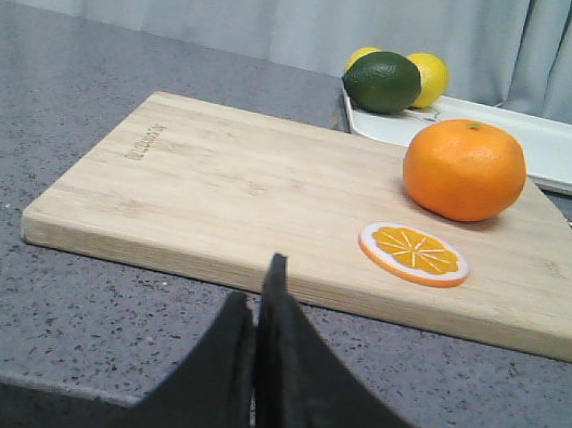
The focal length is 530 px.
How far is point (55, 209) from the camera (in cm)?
25.5
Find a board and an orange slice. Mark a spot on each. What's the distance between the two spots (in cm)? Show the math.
Board: at (198, 189), depth ~ 30.5 cm
Orange slice: at (415, 256), depth ~ 27.9 cm
Difference in the image plane ~ 12.2 cm
Depth difference = 30.5 - 27.9 = 2.6 cm
Total distance = sqrt(difference in the image plane**2 + depth difference**2) = sqrt(12.2**2 + 2.6**2) = 12.5 cm
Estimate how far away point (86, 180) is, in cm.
28.6
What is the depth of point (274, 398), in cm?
9.3
